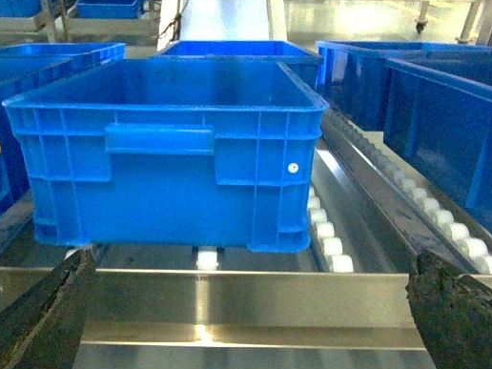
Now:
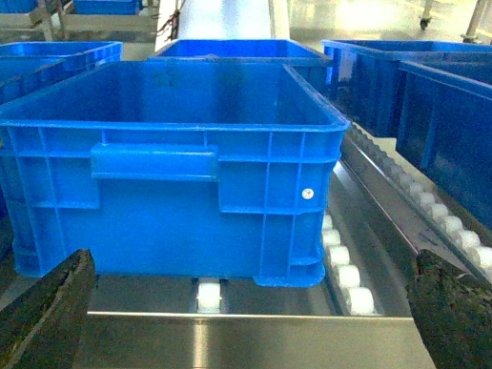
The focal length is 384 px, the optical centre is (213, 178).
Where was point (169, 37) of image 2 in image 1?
[170, 39]
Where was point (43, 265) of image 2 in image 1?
[60, 233]
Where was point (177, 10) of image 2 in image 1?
[179, 14]
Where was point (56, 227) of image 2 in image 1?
[73, 199]
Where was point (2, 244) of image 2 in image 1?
[24, 215]
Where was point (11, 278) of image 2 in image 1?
[33, 245]
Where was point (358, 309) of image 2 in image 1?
[340, 272]
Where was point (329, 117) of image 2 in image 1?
[312, 101]
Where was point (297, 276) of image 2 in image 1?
[284, 243]
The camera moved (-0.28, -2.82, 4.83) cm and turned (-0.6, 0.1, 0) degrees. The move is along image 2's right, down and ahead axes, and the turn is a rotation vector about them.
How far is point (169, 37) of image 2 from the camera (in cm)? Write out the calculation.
Same point in image 1: (170, 39)
Lens distortion: small
Corrected for the turn = (170, 39) rotated by (0.6, -0.1, 0) degrees = (169, 34)
Shift in y = 34 - 37 = -3 px, too small to triangulate
Depth by eye ~ 138.7 cm
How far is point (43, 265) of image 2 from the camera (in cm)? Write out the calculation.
Same point in image 1: (60, 233)
Lens distortion: small
Corrected for the turn = (60, 233) rotated by (0.6, -0.1, 0) degrees = (59, 229)
Shift in y = 229 - 265 = -36 px
Pixels from centre = 229 - 178 = 51 px
Depth = (focal length * move down - pixels from centre * move ahead) / shift = (384 * (-2.82) - 51 * 4.83) / (-36) = (-1082.88 - 246.33) / (-36) = -1329.21 / (-36) = 36.9 cm
